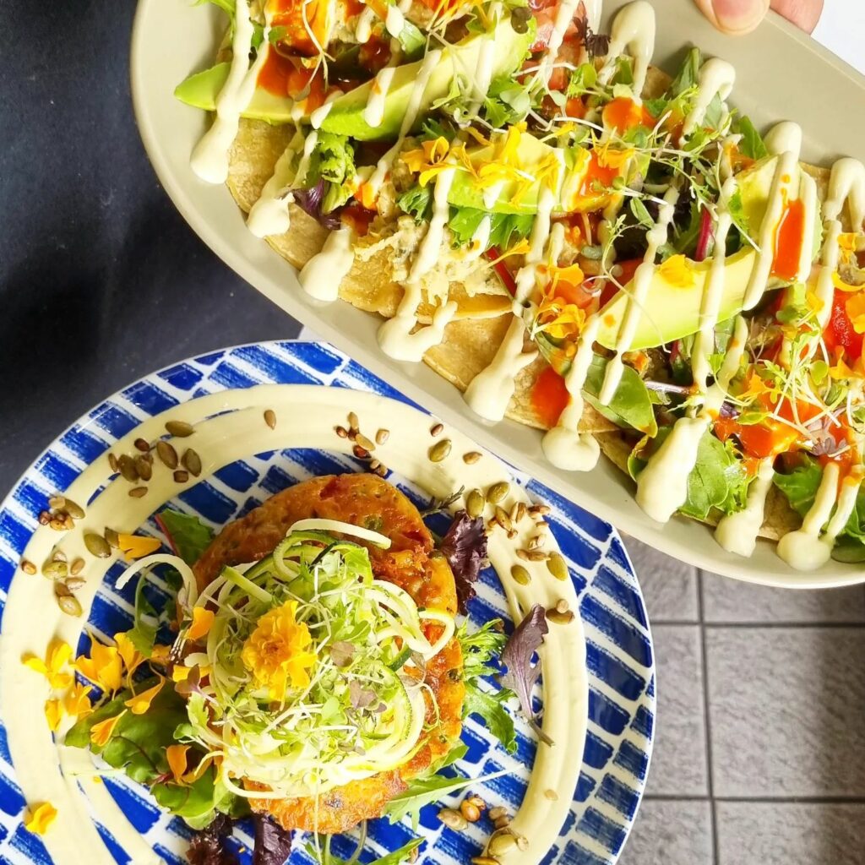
1. Before the grasp: does the edible yellow flower at (280, 651) fit within a 2cm grip aperture?
No.
2. Tell me the distance from the viewpoint to the edible yellow flower at (280, 651). Reply in plain English.
The distance from the camera to the edible yellow flower at (280, 651) comes out to 47.3cm.
3. Edge to edge, how wide is the purple lettuce leaf at (524, 662)? Reply in plain English.
The physical width of the purple lettuce leaf at (524, 662) comes out to 1.7cm.
4. How wide is the sliced green avocado at (688, 298), so I know how far to open the claw? Reply in plain English.
The breadth of the sliced green avocado at (688, 298) is about 3.1cm.
